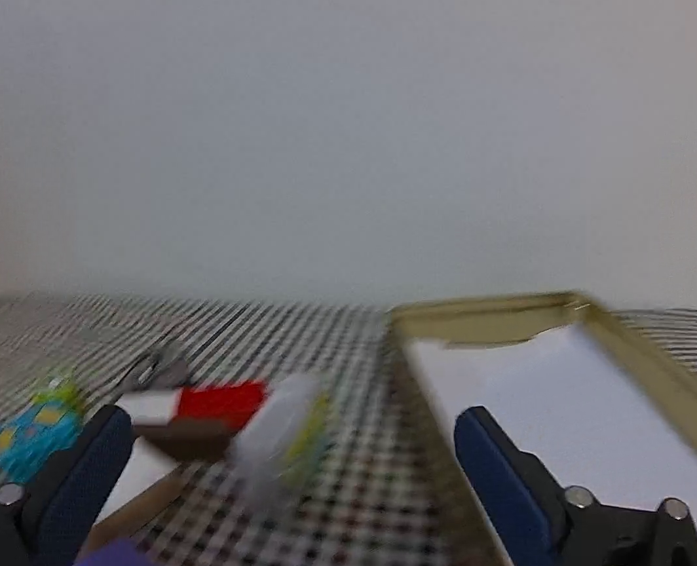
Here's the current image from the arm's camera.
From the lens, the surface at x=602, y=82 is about 31.7 cm away.
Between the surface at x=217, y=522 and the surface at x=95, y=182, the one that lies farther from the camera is the surface at x=95, y=182.
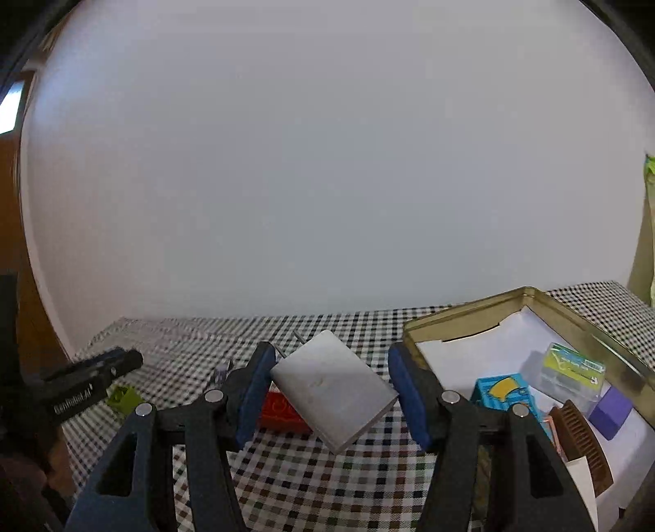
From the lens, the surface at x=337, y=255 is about 34.9 cm away.
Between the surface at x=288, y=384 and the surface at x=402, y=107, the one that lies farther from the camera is the surface at x=402, y=107.
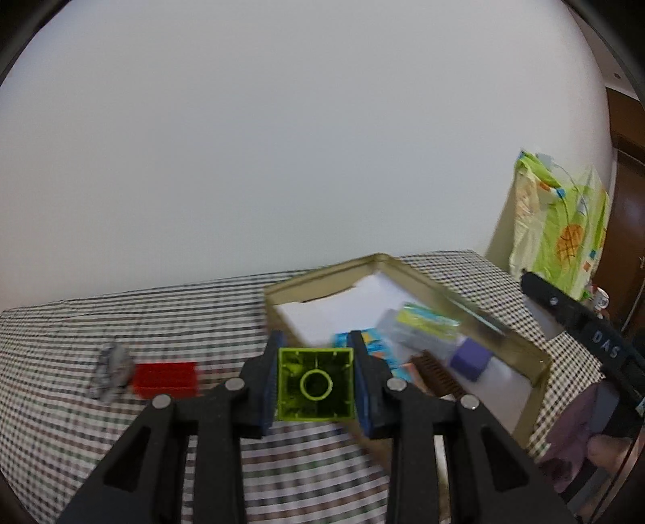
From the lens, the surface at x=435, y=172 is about 39.7 cm away.
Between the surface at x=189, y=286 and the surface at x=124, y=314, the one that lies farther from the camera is the surface at x=189, y=286.
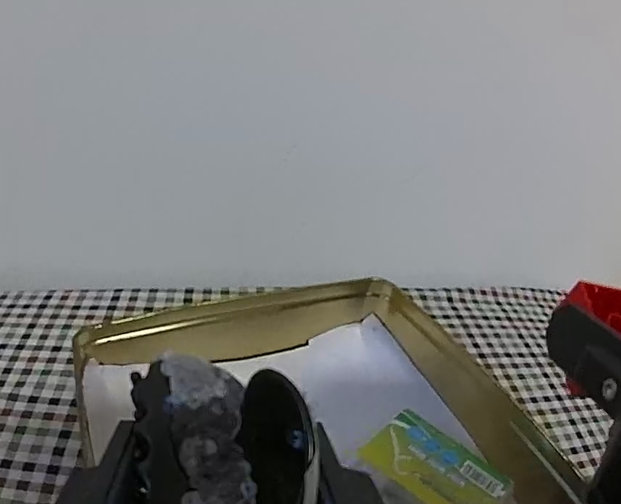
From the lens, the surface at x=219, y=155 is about 33.4 cm away.
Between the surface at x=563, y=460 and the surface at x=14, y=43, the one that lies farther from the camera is the surface at x=14, y=43.
